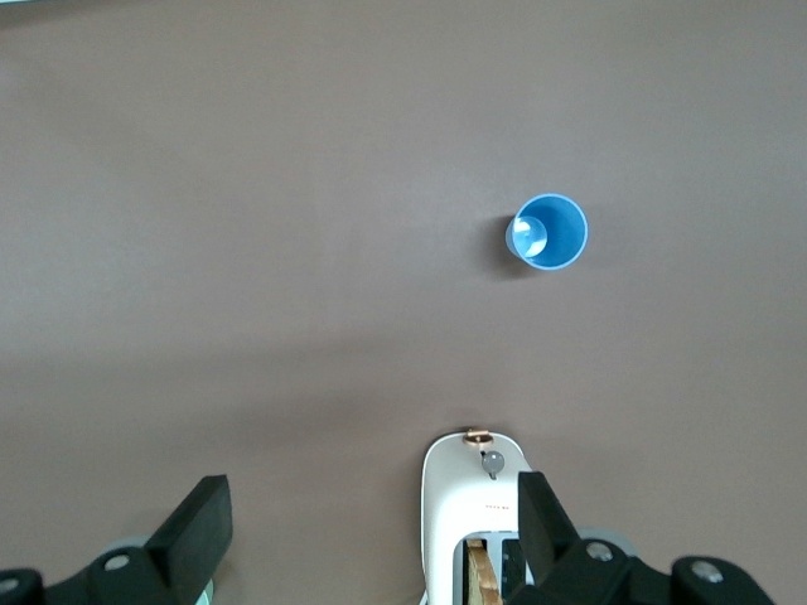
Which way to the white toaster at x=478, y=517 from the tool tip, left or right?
Right
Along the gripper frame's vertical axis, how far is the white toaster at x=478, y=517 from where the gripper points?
7.2 in down
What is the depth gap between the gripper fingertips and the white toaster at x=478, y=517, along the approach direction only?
11.4 in
